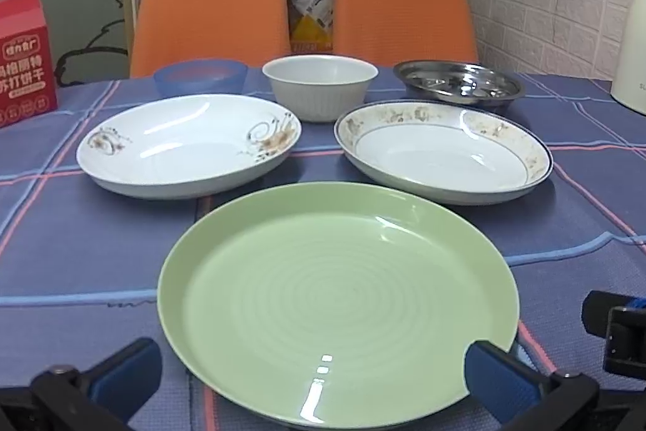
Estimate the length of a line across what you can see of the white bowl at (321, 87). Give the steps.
Physical size ≈ 9.0 cm
Edge pixels: (271, 89), (368, 89)
Apparent size = 368 - 271 = 97 px
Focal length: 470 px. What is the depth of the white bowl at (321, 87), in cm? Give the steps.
Depth = focal length * physical size / apparent size = 470 * 9.0 / 97 = 43.6 cm
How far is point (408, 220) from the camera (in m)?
0.29
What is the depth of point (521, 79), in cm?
62.8
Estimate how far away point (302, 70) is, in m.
0.48
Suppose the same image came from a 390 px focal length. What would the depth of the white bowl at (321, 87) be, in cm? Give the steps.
Depth = focal length * physical size / apparent size = 390 * 9.0 / 97 = 36.2 cm
